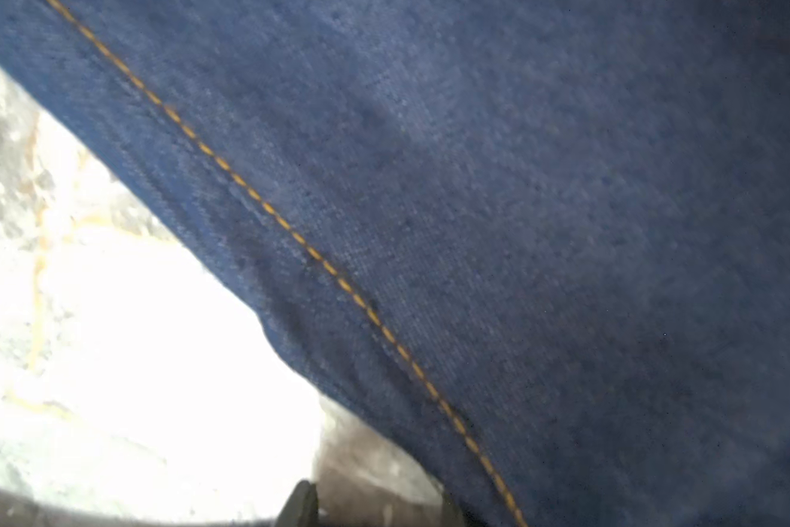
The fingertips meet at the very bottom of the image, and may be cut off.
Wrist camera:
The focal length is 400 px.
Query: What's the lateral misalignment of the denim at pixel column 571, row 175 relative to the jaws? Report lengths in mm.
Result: right: 35 mm
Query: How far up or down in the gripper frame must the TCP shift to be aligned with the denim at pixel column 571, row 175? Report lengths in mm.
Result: up: 69 mm
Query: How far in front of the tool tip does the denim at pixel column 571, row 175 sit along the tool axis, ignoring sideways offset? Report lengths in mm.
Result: approx. 14 mm
